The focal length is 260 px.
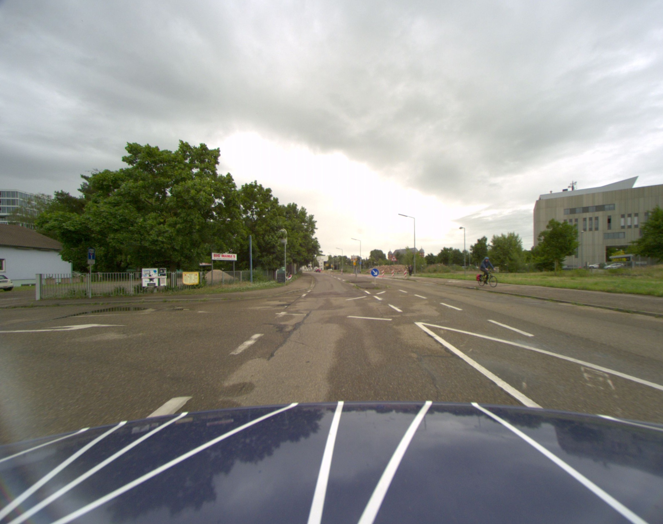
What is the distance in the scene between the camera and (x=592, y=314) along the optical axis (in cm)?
772

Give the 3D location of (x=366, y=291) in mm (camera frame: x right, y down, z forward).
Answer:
(2389, 2031, 17598)

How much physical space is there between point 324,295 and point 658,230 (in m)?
46.9

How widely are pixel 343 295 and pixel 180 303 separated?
8.24 m

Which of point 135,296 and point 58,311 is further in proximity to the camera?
point 135,296

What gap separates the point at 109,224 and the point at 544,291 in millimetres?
22684

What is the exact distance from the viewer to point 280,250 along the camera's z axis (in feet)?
79.0

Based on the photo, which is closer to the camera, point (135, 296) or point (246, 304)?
point (246, 304)

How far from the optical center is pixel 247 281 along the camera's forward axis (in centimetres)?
2227

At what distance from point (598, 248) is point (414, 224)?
80090 mm

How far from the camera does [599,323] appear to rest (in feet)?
21.6

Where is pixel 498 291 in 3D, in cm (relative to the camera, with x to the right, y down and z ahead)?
(983, 171, 1491)

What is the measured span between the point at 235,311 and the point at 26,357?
5434 mm

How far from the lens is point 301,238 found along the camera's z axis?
35.2 metres

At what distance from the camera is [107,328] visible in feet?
25.8

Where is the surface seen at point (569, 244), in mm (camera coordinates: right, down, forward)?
(27603, -2012, 29218)

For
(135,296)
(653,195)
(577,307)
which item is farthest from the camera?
(653,195)

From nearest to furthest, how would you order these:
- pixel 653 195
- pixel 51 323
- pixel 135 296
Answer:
1. pixel 51 323
2. pixel 135 296
3. pixel 653 195

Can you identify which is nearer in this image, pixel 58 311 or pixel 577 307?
pixel 577 307

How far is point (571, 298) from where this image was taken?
10.7 metres

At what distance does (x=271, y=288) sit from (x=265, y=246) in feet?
20.4

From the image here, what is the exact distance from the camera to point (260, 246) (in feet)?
88.3

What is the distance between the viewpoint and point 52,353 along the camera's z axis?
18.8ft
